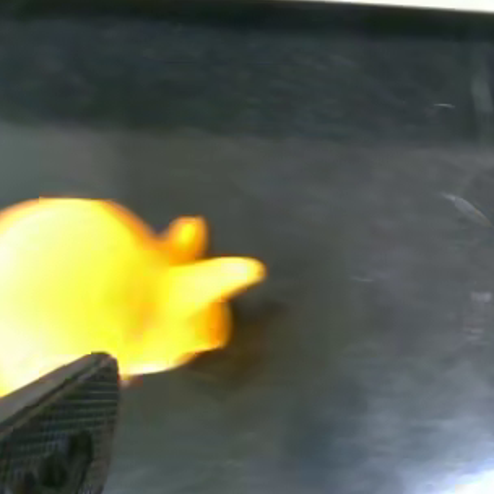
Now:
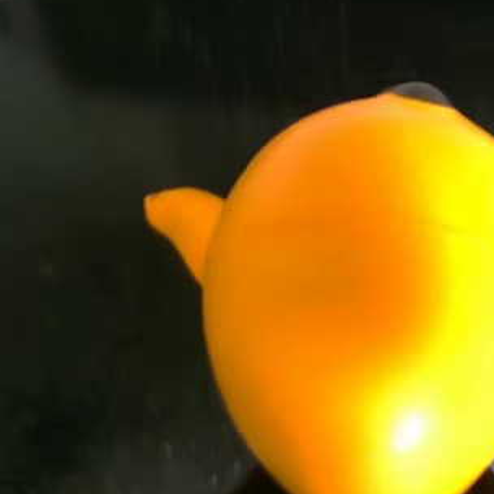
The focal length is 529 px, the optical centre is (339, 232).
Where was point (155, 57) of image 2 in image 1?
[44, 93]
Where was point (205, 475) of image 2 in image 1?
hidden
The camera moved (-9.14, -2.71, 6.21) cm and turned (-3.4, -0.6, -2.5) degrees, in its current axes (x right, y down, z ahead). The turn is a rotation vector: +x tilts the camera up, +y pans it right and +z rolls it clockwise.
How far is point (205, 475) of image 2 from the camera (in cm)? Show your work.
Same point in image 1: hidden, so can't triangulate
Depth by eye ≈ 22.7 cm
